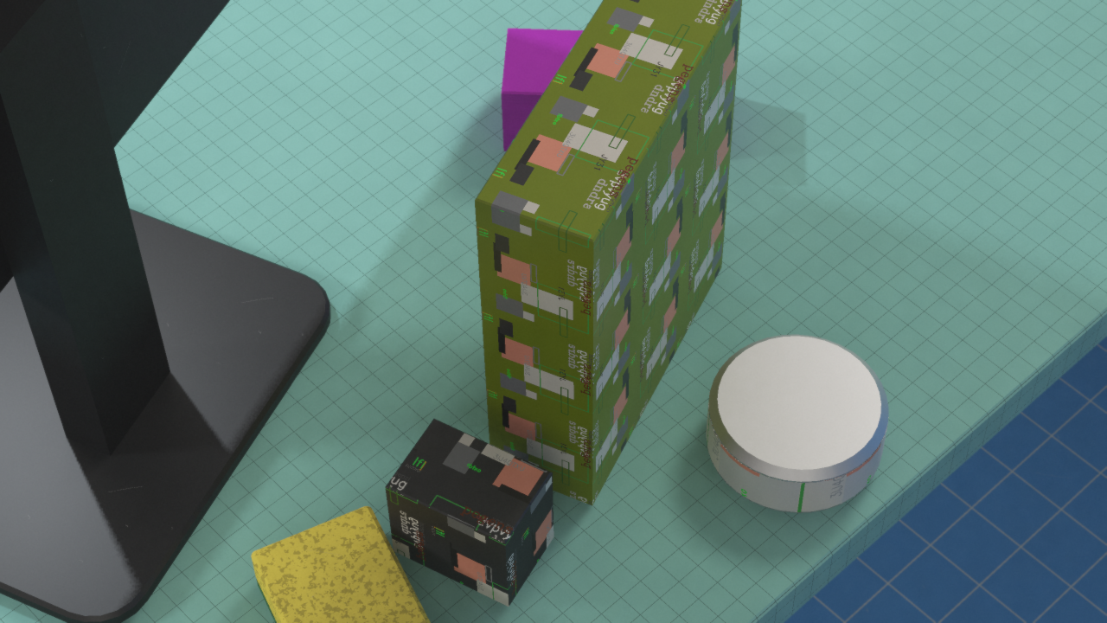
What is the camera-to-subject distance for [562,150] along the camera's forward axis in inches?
36.71

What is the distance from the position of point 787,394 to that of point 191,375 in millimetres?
292

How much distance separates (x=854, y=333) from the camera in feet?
3.679

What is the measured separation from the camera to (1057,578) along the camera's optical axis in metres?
2.052

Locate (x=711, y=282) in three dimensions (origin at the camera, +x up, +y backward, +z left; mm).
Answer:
(15, -1136, -80)

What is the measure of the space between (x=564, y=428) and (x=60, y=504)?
9.54 inches

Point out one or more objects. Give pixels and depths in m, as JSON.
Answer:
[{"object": "can", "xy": [796, 423], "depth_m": 1.046}]

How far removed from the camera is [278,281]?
1.133 m

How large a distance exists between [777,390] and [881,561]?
3.430 ft

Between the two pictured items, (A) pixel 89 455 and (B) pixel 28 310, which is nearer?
(B) pixel 28 310

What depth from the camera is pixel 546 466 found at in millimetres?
1052

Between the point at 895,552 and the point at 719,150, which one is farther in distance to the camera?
the point at 895,552

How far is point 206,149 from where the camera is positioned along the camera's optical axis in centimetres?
120.2

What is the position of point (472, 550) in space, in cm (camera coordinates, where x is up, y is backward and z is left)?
(-10.8, -100.5, 3.6)

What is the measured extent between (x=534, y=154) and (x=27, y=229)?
21.6 centimetres

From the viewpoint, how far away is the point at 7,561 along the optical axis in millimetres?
1034

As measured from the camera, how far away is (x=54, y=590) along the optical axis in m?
1.025

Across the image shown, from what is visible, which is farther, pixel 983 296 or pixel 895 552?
pixel 895 552
